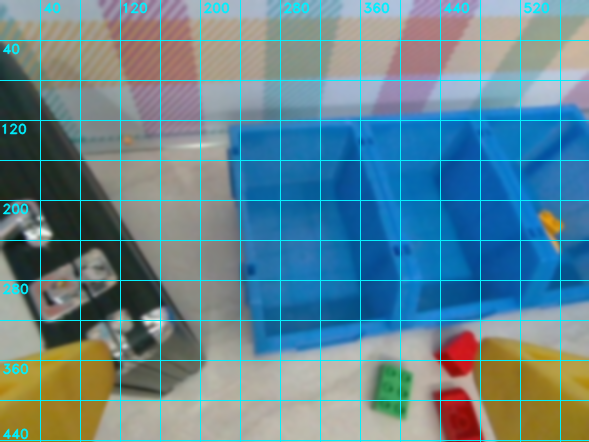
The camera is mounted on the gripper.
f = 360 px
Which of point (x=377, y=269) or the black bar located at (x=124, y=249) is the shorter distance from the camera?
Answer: The nearer one is the black bar located at (x=124, y=249).
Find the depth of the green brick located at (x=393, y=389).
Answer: I'd say 0.376 metres.
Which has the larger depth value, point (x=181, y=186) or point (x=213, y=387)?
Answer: Point (x=181, y=186), I'd say.
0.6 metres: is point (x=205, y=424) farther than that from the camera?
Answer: No
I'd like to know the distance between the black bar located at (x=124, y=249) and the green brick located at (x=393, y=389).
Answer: Just about 0.306 metres.
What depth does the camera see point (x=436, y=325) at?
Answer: Estimated at 0.401 metres.
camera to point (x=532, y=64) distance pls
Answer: About 0.542 metres from the camera.
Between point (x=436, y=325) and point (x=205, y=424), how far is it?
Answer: Around 0.268 metres, point to point.
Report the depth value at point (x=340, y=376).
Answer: Somewhere near 0.398 metres.
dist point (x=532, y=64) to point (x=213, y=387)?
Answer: I'd say 0.631 metres.
